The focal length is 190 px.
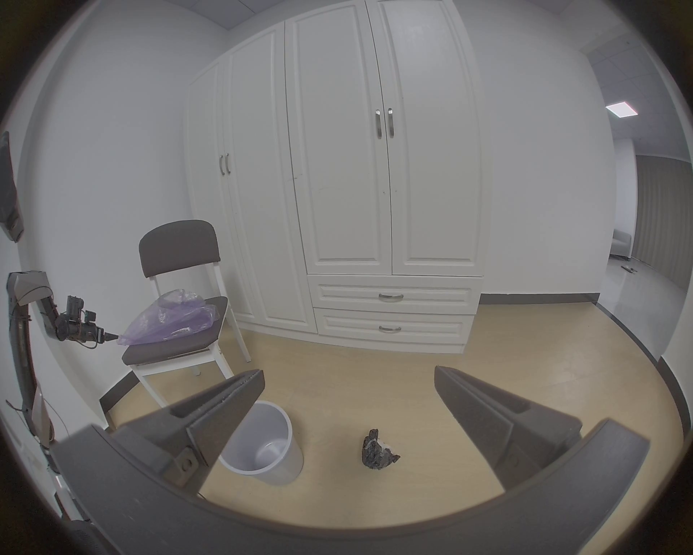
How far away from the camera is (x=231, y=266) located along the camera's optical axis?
3.341ft

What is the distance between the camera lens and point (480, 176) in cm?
54.6

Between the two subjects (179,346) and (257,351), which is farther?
(257,351)

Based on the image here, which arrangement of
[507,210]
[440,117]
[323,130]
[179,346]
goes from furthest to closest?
[507,210], [323,130], [440,117], [179,346]

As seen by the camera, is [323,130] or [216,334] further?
[323,130]

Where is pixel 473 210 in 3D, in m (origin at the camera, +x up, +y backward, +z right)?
(0.257, -0.601, 0.478)

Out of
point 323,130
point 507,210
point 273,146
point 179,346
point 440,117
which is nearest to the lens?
point 179,346

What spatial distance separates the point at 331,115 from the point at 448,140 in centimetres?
45.3

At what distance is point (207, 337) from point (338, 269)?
57.9 centimetres

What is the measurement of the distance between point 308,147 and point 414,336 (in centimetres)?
98.5

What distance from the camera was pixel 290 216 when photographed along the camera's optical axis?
804 mm

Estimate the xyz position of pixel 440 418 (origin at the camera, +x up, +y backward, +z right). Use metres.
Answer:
(-0.541, -0.572, 0.363)

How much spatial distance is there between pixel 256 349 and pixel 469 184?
136.0cm

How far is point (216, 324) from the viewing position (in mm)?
549

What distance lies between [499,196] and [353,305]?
1.172m

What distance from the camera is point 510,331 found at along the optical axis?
93.1 centimetres

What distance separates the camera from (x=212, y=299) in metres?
0.721

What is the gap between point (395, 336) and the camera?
2.979 feet

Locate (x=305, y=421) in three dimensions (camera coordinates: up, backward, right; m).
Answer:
(-0.569, -0.625, -0.162)

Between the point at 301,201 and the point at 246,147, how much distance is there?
0.412 meters

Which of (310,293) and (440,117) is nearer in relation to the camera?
(440,117)

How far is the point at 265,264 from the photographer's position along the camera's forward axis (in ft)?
3.093

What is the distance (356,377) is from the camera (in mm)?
830
